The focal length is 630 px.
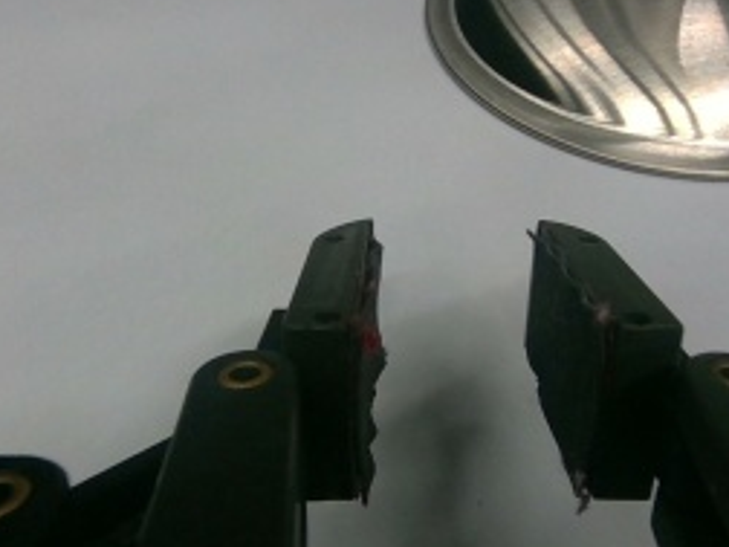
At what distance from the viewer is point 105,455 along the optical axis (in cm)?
12.1

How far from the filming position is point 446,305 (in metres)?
0.133

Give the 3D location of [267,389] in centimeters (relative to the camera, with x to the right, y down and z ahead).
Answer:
(-0.9, 1.1, 6.3)

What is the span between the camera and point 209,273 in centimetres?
14.4

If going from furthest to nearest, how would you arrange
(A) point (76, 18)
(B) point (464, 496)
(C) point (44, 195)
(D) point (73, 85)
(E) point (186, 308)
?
1. (A) point (76, 18)
2. (D) point (73, 85)
3. (C) point (44, 195)
4. (E) point (186, 308)
5. (B) point (464, 496)

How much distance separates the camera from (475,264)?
0.138 meters

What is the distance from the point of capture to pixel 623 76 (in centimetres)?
16.3

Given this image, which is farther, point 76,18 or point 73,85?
point 76,18

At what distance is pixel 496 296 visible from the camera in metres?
0.133

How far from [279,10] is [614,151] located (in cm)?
12.0

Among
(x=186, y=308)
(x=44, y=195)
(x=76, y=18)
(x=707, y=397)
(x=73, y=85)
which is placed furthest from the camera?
(x=76, y=18)

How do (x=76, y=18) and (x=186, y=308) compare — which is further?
(x=76, y=18)

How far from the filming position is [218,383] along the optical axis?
6.4 centimetres

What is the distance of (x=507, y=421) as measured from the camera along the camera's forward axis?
0.117 m

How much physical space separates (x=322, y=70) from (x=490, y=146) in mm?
58

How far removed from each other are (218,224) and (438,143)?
0.194 ft

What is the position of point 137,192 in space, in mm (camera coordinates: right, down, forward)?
(-57, -21, 161)

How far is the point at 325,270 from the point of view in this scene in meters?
0.082

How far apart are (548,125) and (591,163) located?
0.015m

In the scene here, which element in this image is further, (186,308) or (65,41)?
(65,41)

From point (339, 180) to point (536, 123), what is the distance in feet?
0.174

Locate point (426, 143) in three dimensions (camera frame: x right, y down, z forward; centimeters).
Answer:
(1.6, -3.4, 16.2)

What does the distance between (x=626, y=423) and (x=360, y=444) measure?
2.8 centimetres
